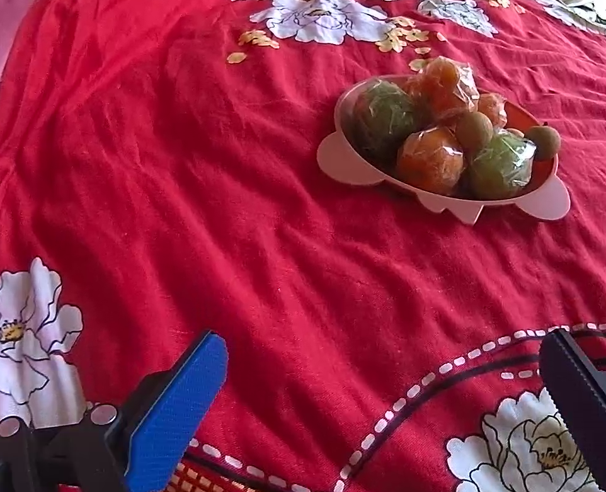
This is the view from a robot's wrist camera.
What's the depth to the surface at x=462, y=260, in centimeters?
18.9 centimeters

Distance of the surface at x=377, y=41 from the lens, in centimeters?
31.8 centimeters

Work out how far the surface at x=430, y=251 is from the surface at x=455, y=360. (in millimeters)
59 millimeters

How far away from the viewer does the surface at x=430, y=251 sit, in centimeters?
19.2 centimeters

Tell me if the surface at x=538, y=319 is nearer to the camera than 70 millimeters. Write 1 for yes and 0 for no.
0

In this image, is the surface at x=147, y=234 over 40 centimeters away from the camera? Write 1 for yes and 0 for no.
0

